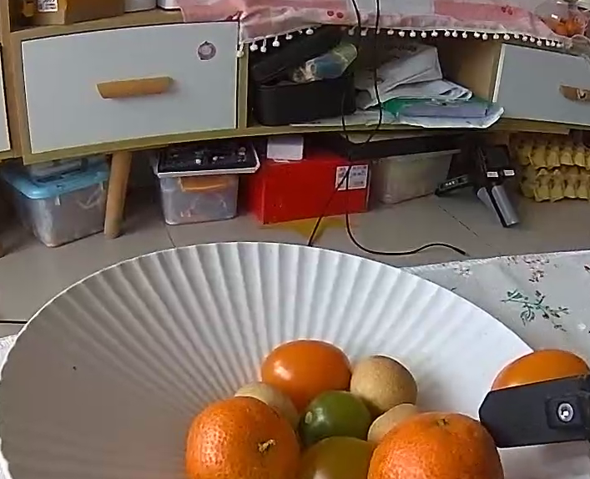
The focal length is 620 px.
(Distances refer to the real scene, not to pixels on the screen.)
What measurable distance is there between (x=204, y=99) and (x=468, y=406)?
89.6cm

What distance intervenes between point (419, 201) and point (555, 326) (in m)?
1.009

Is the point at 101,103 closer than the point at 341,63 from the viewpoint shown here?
Yes

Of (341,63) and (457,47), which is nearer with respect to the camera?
(341,63)

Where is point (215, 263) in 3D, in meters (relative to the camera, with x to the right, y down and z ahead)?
(-0.036, 0.011, 0.286)

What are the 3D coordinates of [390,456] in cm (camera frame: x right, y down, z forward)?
(2.7, 6.0, 16.6)

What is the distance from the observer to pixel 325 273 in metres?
0.296

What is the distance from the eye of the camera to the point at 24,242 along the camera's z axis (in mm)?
1091

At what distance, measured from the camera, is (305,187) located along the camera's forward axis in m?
1.183

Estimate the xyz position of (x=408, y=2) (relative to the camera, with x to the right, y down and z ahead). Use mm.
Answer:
(211, -467, 1129)

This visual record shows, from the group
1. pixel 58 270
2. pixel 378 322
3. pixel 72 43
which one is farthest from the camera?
pixel 58 270

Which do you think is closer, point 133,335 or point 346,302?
point 133,335

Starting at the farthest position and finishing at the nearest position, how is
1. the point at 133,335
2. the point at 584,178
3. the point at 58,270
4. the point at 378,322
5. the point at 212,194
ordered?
the point at 584,178
the point at 212,194
the point at 58,270
the point at 378,322
the point at 133,335

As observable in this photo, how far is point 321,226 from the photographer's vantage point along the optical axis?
1183 mm

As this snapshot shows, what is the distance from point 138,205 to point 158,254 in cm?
95.1

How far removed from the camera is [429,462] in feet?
0.524

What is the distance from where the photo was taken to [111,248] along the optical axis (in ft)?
3.551

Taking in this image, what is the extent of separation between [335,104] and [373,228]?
0.815 ft

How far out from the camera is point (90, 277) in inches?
9.80

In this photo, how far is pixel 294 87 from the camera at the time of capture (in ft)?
3.527

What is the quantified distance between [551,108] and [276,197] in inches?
25.34

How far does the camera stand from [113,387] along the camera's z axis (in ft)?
0.714

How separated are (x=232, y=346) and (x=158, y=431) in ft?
0.186
